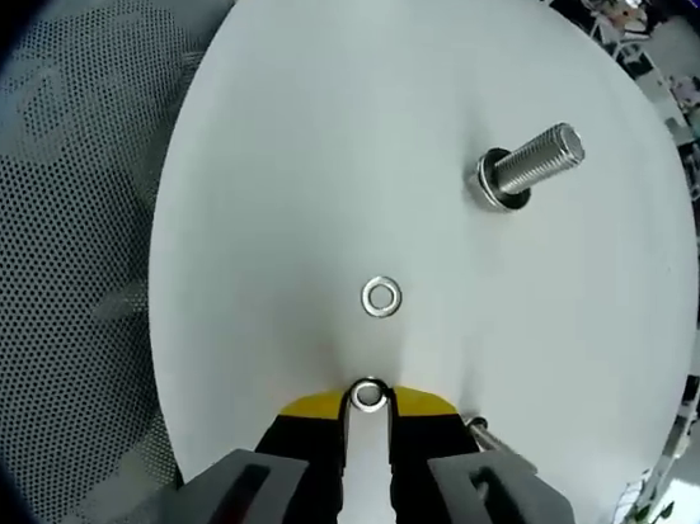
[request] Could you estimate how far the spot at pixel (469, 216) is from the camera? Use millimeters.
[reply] That's 136 millimeters.
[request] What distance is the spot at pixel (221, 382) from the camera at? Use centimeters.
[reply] It's about 11.2 centimeters away.
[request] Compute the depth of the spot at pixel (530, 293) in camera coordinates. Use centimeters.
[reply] It's about 13.9 centimeters away.
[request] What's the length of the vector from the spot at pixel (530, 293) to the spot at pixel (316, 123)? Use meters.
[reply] ~0.159 meters
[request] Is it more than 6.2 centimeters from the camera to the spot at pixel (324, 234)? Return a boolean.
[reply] true
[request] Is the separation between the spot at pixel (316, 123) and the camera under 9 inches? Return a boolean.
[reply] true
